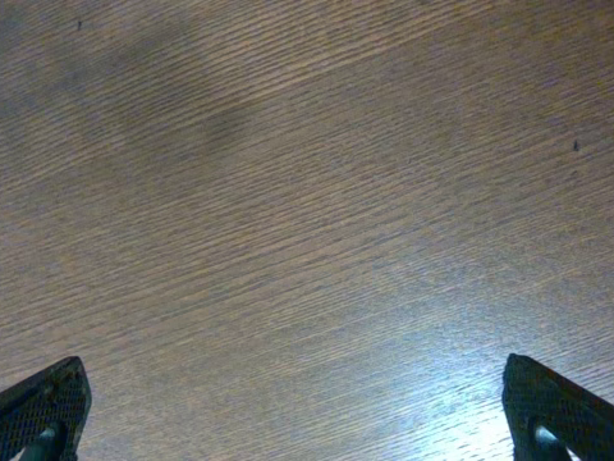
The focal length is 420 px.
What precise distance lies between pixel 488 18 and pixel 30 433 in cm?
24.8

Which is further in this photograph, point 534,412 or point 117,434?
point 117,434

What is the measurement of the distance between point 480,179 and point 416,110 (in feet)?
0.16

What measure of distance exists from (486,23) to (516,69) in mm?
28

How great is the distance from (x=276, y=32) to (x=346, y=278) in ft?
0.43

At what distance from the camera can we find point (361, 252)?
214 mm

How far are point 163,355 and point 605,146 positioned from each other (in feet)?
0.82

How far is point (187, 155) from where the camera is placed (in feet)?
0.69

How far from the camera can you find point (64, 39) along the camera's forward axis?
0.21 m

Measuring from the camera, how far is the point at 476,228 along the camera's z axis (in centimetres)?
21.6

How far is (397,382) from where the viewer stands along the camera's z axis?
216mm

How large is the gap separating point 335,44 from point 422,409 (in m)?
0.19

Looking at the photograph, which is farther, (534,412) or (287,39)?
(287,39)

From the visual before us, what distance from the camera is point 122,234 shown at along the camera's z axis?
20.9 centimetres

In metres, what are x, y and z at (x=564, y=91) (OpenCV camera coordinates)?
(0.131, -0.071, 0.216)

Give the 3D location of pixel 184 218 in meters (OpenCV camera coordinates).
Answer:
(-0.063, -0.006, 0.210)

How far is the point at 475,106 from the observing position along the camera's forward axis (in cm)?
21.4

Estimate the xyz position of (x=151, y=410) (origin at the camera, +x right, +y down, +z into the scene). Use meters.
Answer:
(-0.081, 0.094, 0.212)

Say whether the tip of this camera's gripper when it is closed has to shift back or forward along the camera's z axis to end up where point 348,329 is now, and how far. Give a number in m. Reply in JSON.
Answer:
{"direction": "forward", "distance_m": 0.120}

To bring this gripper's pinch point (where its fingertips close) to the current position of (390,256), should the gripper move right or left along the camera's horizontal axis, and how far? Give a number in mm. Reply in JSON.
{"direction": "right", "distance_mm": 47}

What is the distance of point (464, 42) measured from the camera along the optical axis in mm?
214

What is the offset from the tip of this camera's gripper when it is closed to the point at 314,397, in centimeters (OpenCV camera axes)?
(0.8, 5.2, 12.0)

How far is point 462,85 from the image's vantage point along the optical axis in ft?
0.70

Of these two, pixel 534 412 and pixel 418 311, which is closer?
pixel 534 412

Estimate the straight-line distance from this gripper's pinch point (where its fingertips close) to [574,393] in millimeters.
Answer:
56
